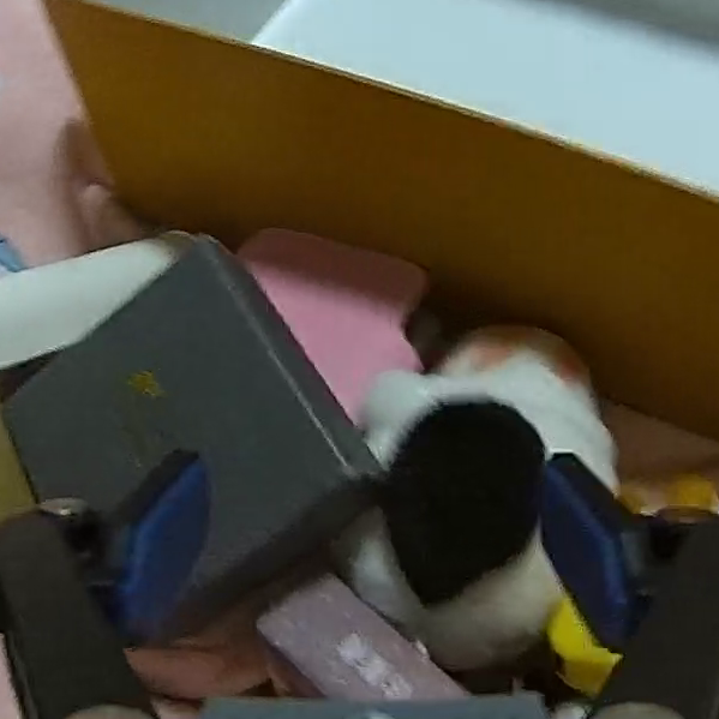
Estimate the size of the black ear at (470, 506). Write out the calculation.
Actual span ≈ 3.9 cm
Endpoints: (418, 421), (506, 563)
Span in the image = √((506 - 418)² + (563 - 421)²) = 167 px
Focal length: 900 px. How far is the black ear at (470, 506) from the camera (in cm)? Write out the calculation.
Depth = focal length × actual span / span in the image = 900 × 3.9 / 167 = 21.0 cm
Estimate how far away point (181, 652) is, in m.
0.228
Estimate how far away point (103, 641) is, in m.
0.068
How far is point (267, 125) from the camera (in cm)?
27.5
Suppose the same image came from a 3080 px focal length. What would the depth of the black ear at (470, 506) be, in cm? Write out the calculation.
Depth = focal length × actual span / span in the image = 3080 × 3.9 / 167 = 71.9 cm
